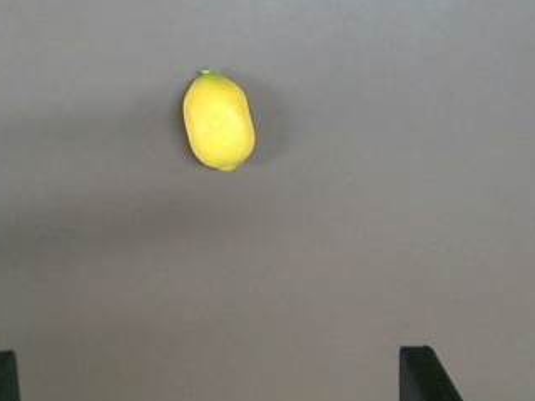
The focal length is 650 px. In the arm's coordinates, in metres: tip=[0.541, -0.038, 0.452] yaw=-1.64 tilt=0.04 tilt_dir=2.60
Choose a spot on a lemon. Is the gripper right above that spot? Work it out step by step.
Lemon: at (219, 122)
Going straight down, the gripper lands at: (243, 122)
Offset right in the image ≈ -0.020 m
Offset up in the image ≈ 0.001 m
Image right, in the arm's axes = (cos(yaw), sin(yaw)) = (cos(-1.64), sin(-1.64)) = (-0.069, -0.998)
Image up, in the arm's axes = (-sin(yaw), cos(yaw)) = (0.998, -0.069)
Move = offset right × image right + offset up × image up = -0.020 × (-0.069, -0.998) + 0.001 × (0.998, -0.069) = (0.002, 0.020) m
Target = tip + move = (0.541, -0.038) + (0.002, 0.020) = (0.543, -0.018) m
Length of the move = √(0.002² + 0.020²) = 0.02010 m
Lined up (within 0.02 m)? 0.02010 ≥ 0.02, so no
